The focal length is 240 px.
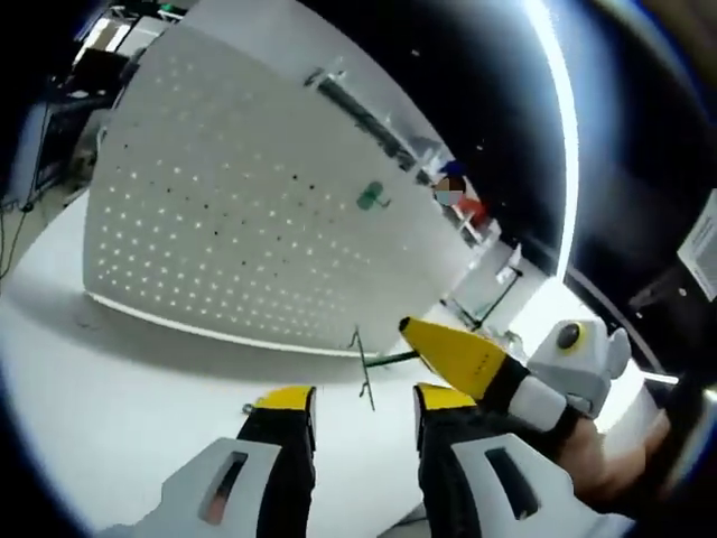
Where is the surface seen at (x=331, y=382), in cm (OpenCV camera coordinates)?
(-6.3, 21.5, 43.6)

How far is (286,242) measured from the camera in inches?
11.84

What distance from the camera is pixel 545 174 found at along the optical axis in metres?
2.25

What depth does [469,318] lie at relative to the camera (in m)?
2.10

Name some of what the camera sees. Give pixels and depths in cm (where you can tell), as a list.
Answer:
- bright ceiling strip light [570, 136]
- white table [123, 392]
- white perforated mounting plate [247, 213]: 25.1 cm
- thin green wire hook assembly [365, 365]

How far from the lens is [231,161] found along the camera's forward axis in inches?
8.11

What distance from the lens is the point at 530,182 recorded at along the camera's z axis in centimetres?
264.1

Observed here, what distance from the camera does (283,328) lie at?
397mm

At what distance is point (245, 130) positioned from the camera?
193 mm

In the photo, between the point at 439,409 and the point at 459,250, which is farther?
the point at 459,250

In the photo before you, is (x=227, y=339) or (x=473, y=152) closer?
(x=227, y=339)

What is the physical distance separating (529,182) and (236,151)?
376.3 centimetres

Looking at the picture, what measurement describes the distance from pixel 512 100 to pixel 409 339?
2827mm

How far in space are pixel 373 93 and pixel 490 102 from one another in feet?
4.61

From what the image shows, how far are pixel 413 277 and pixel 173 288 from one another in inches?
17.00

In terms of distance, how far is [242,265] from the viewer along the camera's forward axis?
28.8 cm

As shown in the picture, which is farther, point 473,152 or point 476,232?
point 476,232

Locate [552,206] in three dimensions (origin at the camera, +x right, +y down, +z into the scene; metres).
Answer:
(2.911, -1.032, 2.676)
